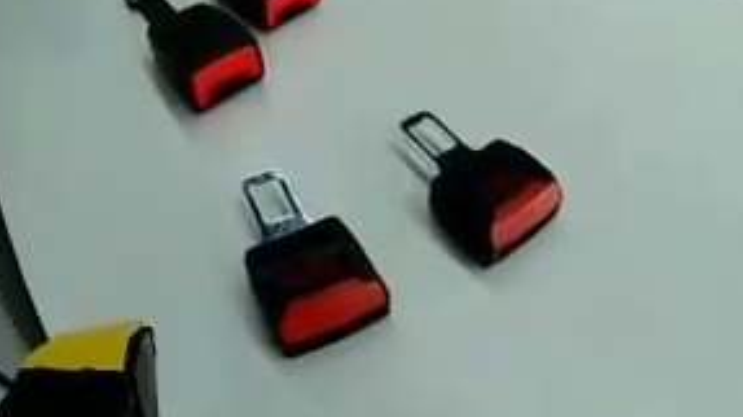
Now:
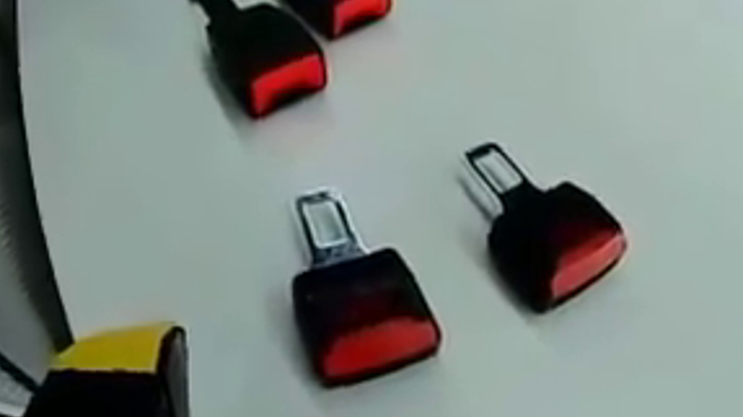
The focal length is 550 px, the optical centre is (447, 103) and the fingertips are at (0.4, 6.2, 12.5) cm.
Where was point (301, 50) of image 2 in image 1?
[237, 44]
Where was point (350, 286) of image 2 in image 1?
[299, 255]
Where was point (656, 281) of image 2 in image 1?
[597, 227]
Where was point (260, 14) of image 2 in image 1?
[196, 14]
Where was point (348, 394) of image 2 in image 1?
[307, 360]
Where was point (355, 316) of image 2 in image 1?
[307, 283]
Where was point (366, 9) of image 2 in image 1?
out of view
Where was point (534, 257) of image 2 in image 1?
[474, 213]
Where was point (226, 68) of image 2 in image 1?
[168, 68]
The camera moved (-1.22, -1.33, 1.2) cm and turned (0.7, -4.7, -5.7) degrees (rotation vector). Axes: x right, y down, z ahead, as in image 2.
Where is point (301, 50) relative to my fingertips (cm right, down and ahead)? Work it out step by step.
Same point in image 1: (237, 44)
Lens distortion: too large to triangulate
Depth ~ 30.5 cm
Right of the camera ~ -8.3 cm
Down from the camera ~ -3.0 cm
Offset = (right, down, depth) - fingertips = (-8.3, -3.0, 30.5) - (0.4, 6.2, 12.5) = (-8.7, -9.2, 18.0) cm
Is that point where the fingertips would close? no
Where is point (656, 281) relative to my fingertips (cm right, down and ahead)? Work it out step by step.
Same point in image 1: (597, 227)
Lens distortion: too large to triangulate
Depth ~ 26.2 cm
Right of the camera ~ 10.9 cm
Down from the camera ~ 9.3 cm
Offset = (right, down, depth) - fingertips = (10.9, 9.3, 26.2) - (0.4, 6.2, 12.5) = (10.5, 3.1, 13.7) cm
Is that point where the fingertips would close? no
